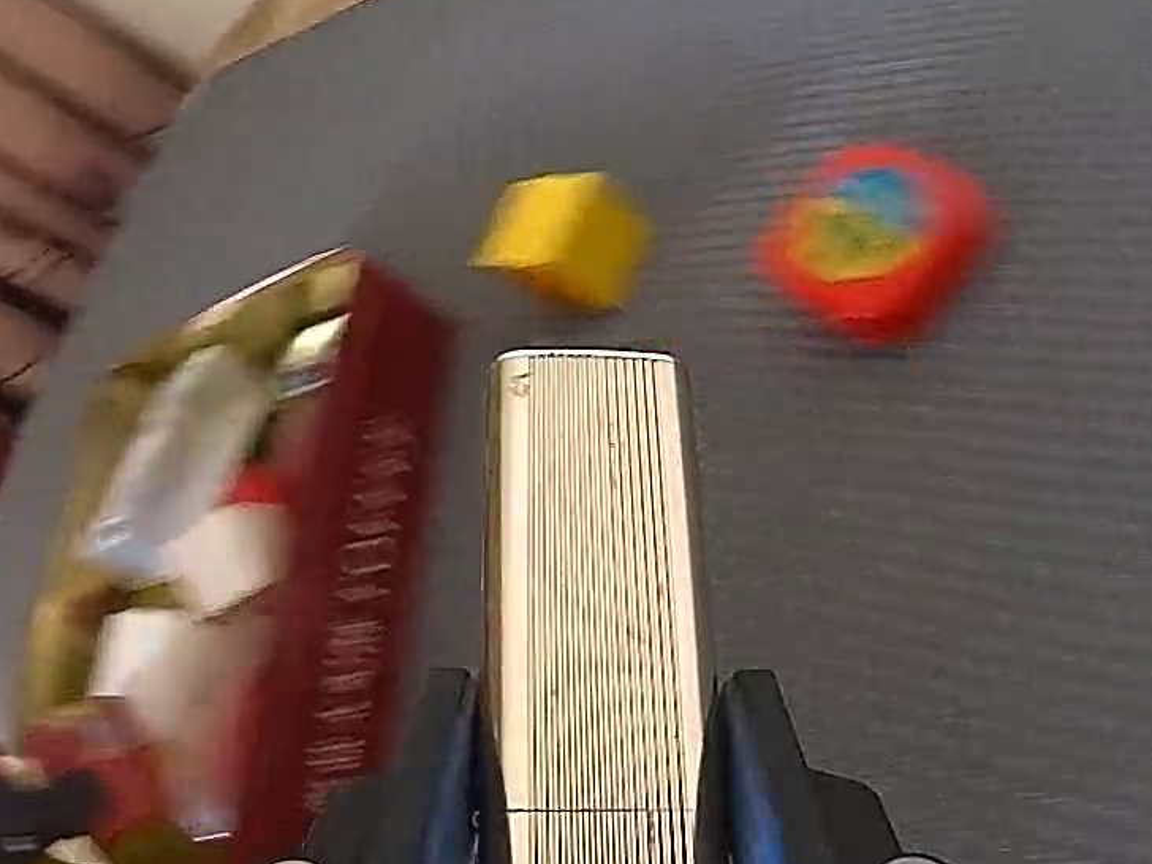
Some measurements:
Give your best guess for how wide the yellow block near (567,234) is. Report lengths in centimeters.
4.5 centimeters
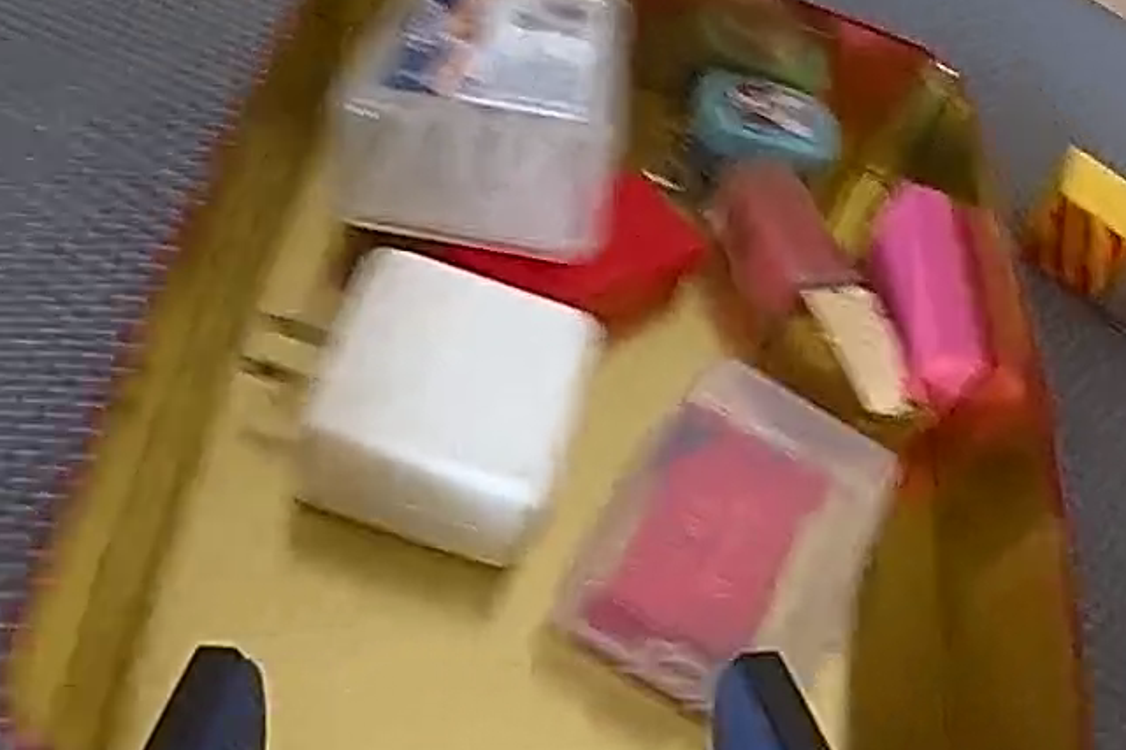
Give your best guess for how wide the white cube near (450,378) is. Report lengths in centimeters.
4.8 centimeters
